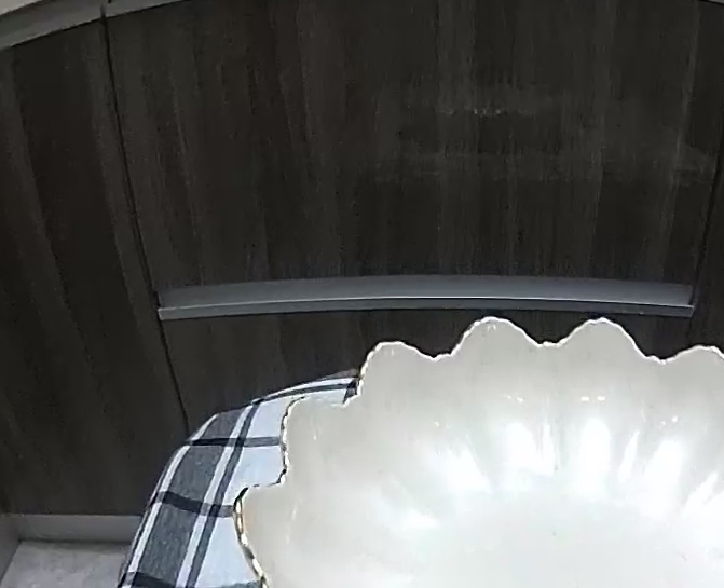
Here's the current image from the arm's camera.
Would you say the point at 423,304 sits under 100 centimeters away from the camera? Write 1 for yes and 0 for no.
1
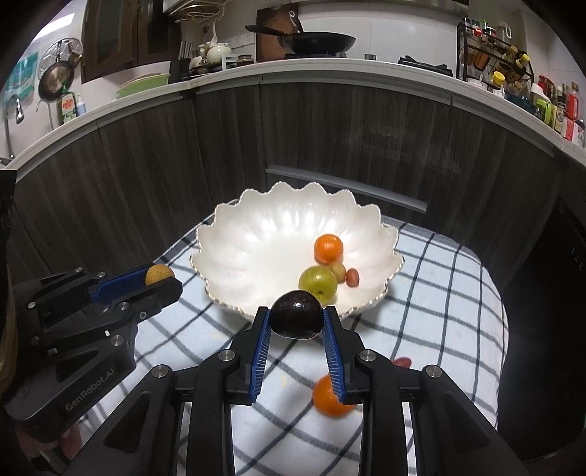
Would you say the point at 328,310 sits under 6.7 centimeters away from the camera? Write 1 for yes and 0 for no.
0
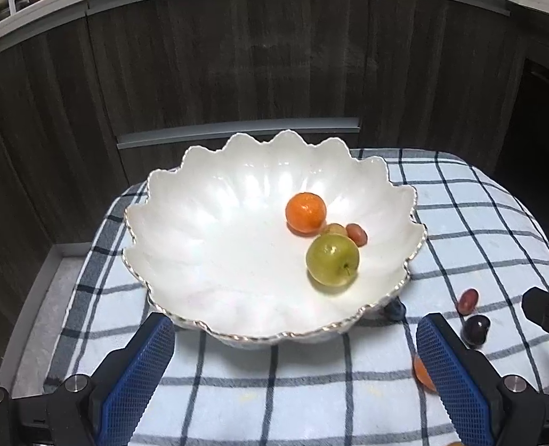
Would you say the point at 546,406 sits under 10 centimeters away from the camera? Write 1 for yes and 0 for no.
1
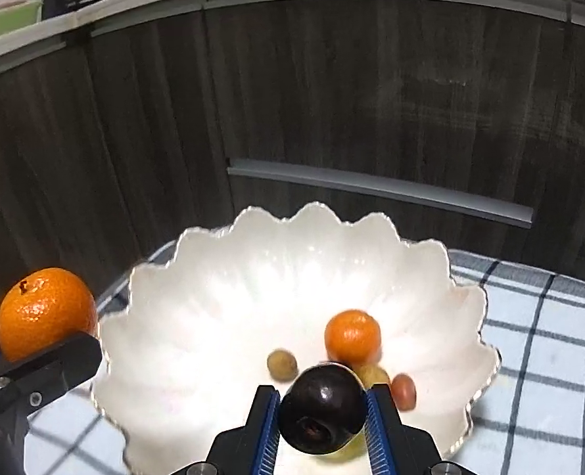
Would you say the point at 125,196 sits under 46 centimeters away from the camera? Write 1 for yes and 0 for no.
0
